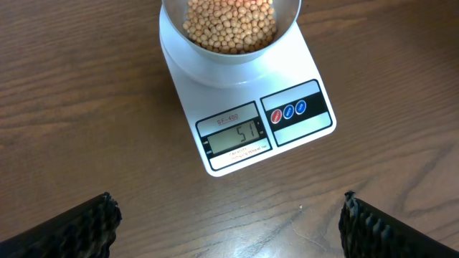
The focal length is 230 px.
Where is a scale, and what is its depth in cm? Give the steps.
Pixel: (257, 107)
Edges: (179, 96), (308, 49)
Size in pixels = sqrt((308 - 179)**2 + (96 - 49)**2) = 137 px
Actual size ~ 15.2 cm
Depth = focal length * actual size / size in pixels = 230 * 15.2 / 137 = 25.5 cm
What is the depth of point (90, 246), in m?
0.080
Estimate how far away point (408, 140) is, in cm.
28.0
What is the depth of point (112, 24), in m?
0.273
